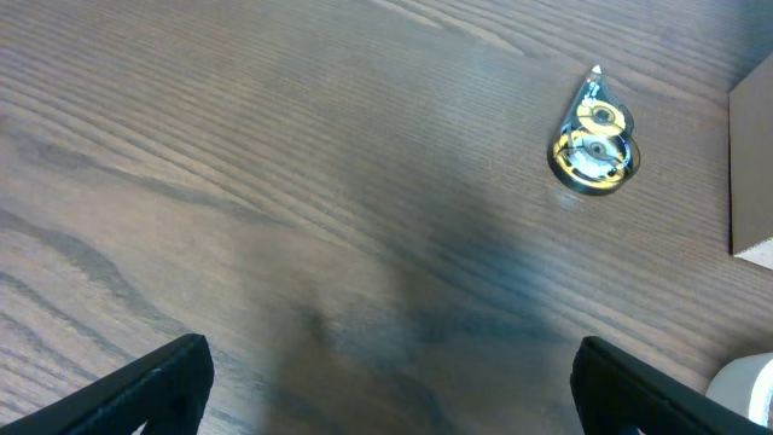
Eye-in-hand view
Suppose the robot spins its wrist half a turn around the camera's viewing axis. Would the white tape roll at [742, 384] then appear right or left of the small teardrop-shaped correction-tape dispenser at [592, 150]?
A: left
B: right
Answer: A
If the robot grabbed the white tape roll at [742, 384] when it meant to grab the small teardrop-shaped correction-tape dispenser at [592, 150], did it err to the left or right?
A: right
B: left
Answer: A
